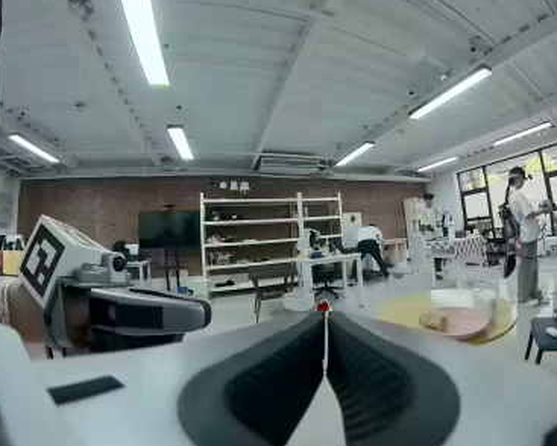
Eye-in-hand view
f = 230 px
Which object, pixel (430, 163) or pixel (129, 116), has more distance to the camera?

pixel (430, 163)

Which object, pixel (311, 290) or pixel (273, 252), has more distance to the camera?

pixel (273, 252)

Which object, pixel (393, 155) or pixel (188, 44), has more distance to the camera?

pixel (393, 155)

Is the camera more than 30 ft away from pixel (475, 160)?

No.

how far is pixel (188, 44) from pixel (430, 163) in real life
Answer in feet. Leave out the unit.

18.0

